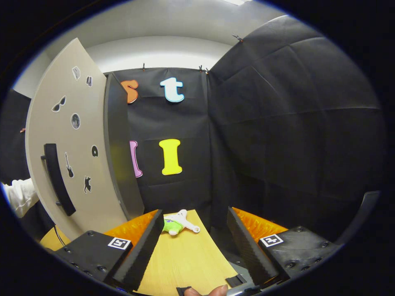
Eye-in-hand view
1. Find the difference in distance from the camera, the point at <197, 182> versus the point at <194, 221>. Use a full sentence.
In this image, the point at <197, 182> is behind the point at <194, 221> by roughly 40.2 cm.
2. Which is farther from the spot the photo was taken from, the point at <270, 140> or the point at <100, 162>? Use a full sentence.
Between the point at <270, 140> and the point at <100, 162>, the one lying at greater depth is the point at <270, 140>.
3. Give the depth of the point at <222, 207> relative to the camera. Use a full sentence.
The estimated depth of the point at <222, 207> from the camera is 98.5 cm.
4. Estimate how far the point at <100, 162> lies from the point at <222, 207> in the physical scene. Use a full sentence.
The point at <222, 207> and the point at <100, 162> are 97.2 cm apart.
5. Let me check the distance from the point at <270, 140> to the point at <194, 221>. Use a full sentence.
From the point at <270, 140> to the point at <194, 221> it is 65.9 cm.
6. How far would I have to move to get from the point at <197, 182> to the point at <205, 83> in a straight line? Use a full sentence.
The direct distance between the point at <197, 182> and the point at <205, 83> works out to 101.0 cm.
